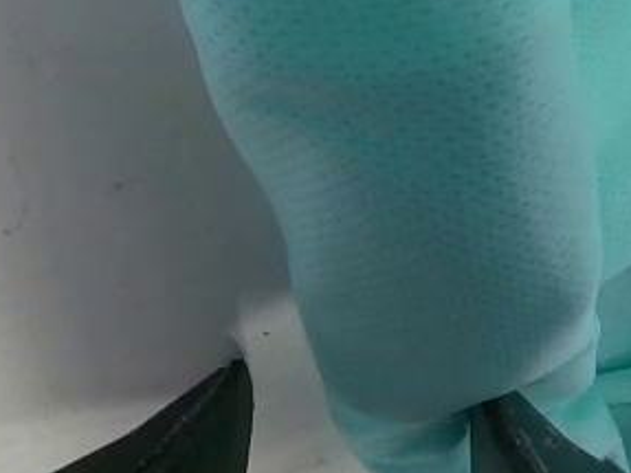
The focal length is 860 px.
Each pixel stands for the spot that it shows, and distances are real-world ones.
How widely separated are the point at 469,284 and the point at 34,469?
0.080 m

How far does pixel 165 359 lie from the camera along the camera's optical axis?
0.469 ft

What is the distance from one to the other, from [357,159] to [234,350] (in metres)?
0.050

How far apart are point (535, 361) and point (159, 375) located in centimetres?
6.2

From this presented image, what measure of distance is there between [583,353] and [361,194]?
0.059 metres

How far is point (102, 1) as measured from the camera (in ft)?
0.348

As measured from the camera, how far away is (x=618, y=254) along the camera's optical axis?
0.158m

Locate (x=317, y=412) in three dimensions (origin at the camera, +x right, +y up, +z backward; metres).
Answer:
(0.001, -0.034, -0.164)

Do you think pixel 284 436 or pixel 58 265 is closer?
pixel 58 265

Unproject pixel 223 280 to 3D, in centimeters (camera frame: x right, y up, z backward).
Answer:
(-1.4, -0.7, -13.7)

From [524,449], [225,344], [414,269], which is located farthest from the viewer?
[225,344]

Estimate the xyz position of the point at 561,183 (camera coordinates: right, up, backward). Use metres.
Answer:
(0.035, 0.007, -0.119)

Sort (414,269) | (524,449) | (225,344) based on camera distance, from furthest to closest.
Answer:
(225,344) → (414,269) → (524,449)

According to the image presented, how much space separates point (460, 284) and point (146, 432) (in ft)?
0.159

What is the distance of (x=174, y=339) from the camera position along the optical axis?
5.55 inches

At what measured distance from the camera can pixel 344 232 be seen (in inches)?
4.70

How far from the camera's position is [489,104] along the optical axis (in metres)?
0.107

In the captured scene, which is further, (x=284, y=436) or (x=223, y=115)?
(x=284, y=436)

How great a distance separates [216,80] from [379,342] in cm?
4.9

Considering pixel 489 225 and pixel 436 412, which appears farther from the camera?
pixel 436 412

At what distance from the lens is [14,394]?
0.136m

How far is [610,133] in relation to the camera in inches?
5.60

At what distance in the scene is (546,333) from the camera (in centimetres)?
13.3
